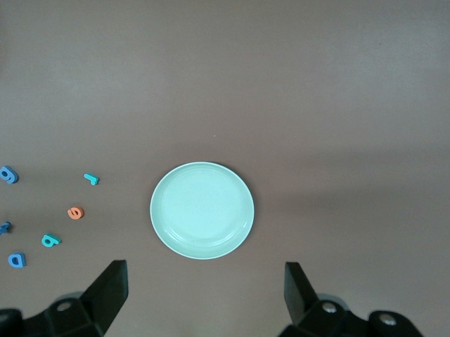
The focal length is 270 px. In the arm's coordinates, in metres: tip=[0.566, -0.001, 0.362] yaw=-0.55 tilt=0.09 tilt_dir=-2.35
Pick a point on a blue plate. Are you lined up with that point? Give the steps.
Blue plate: at (202, 208)
Going straight down, the gripper lands at: (222, 165)
Offset right in the picture: about -0.042 m
Offset up in the picture: about -0.092 m
Picture right, in the arm's axes = (cos(yaw), sin(yaw)) = (cos(-0.55), sin(-0.55)) = (0.853, -0.523)
Picture up, in the arm's axes = (-sin(yaw), cos(yaw)) = (0.523, 0.853)
Move = offset right * picture right + offset up * picture up = -0.042 * (0.853, -0.523) + (-0.092) * (0.523, 0.853) = (-0.084, -0.057) m
Target = tip + move = (0.566, -0.001) + (-0.084, -0.057) = (0.482, -0.058) m
Distance to move = sqrt((-0.084)^2 + (-0.057)^2) = 0.102 m
Lined up (within 0.02 m)? 0.102 >= 0.02, so no
